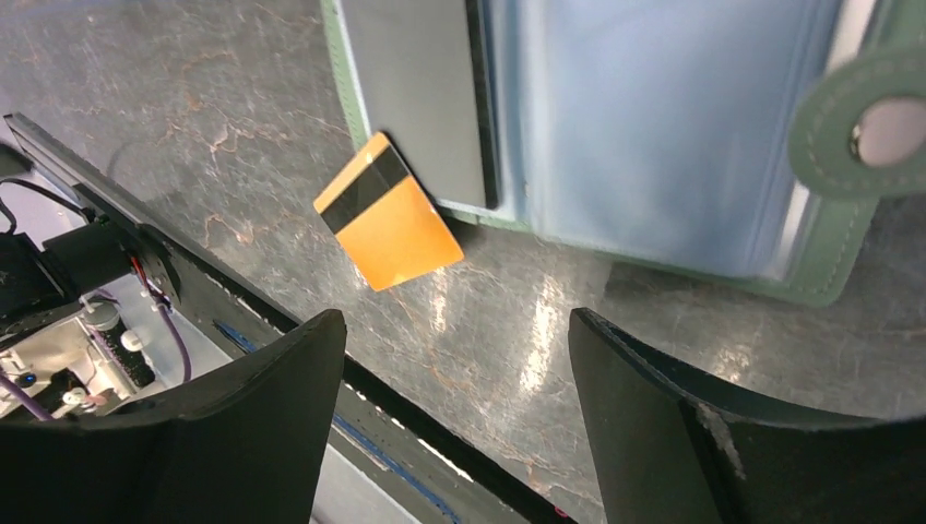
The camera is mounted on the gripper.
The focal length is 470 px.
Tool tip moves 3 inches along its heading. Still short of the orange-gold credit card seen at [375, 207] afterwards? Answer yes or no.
no
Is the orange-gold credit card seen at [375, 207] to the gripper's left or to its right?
left
